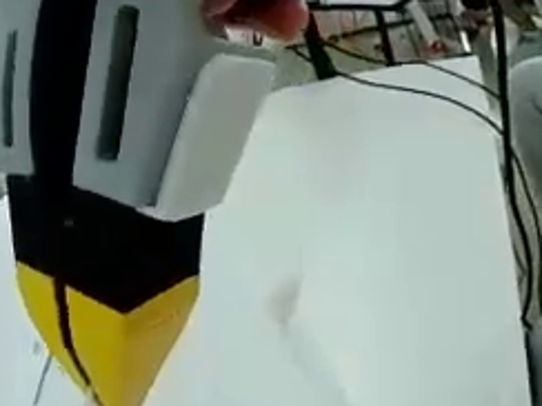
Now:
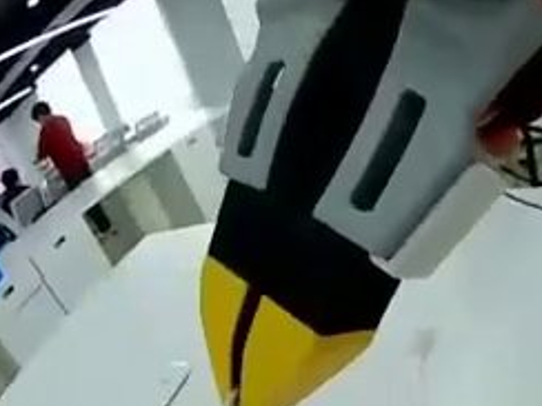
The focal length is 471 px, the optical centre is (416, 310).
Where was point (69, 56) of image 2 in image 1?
out of view
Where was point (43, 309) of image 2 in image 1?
out of view
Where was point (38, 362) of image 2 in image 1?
out of view
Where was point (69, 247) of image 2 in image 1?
out of view
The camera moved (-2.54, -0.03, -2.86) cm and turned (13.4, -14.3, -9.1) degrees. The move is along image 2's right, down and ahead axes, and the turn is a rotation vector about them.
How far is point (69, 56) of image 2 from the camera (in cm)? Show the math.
In image 1: out of view, so can't triangulate
Depth by eye ~ 440.2 cm
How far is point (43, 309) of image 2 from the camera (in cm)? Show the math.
In image 1: out of view, so can't triangulate
Depth by eye ~ 202.1 cm
